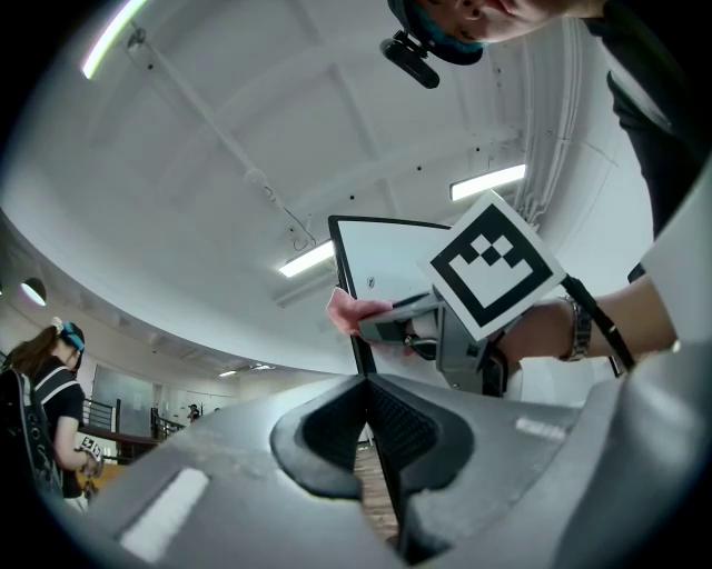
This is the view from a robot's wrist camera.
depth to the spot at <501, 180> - 1.46m
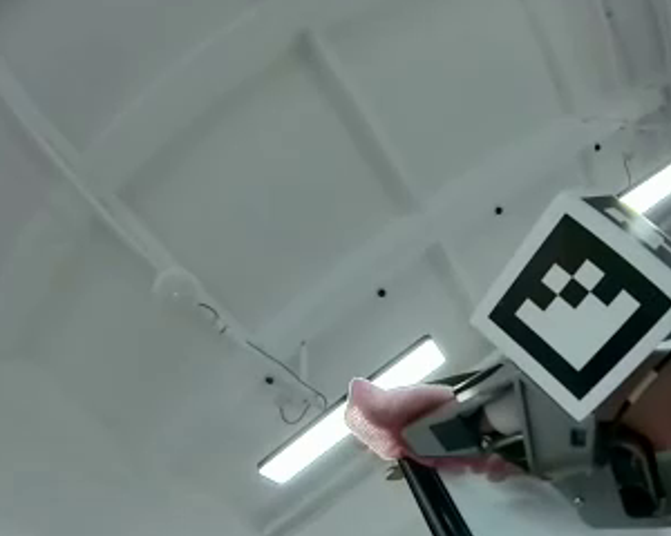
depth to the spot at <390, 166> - 2.14m
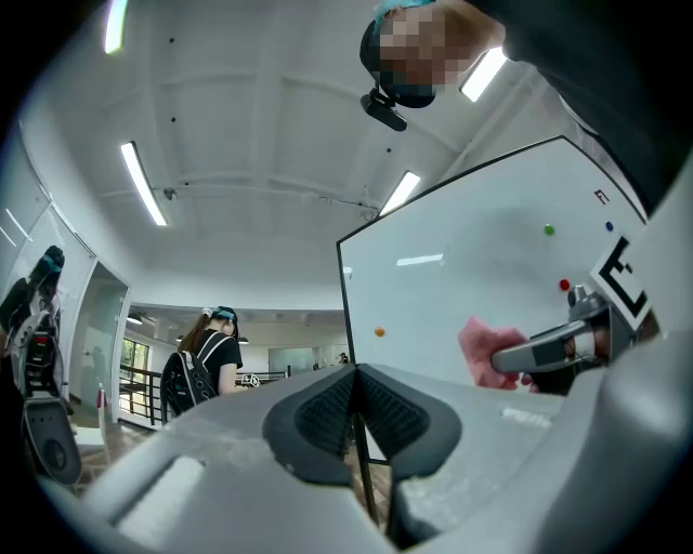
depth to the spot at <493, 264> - 0.35m
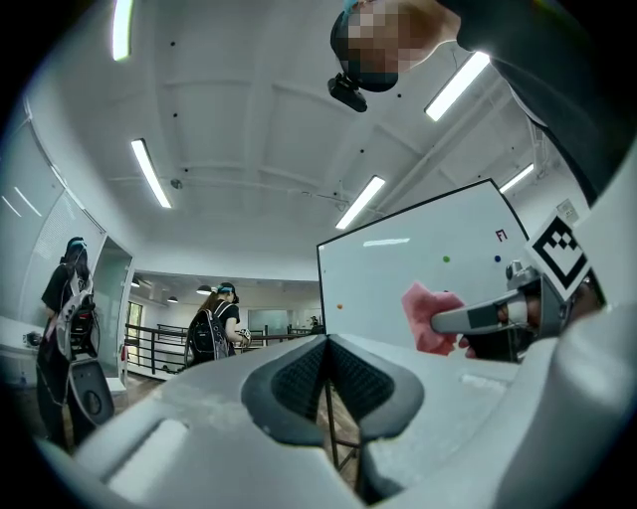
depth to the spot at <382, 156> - 2.20m
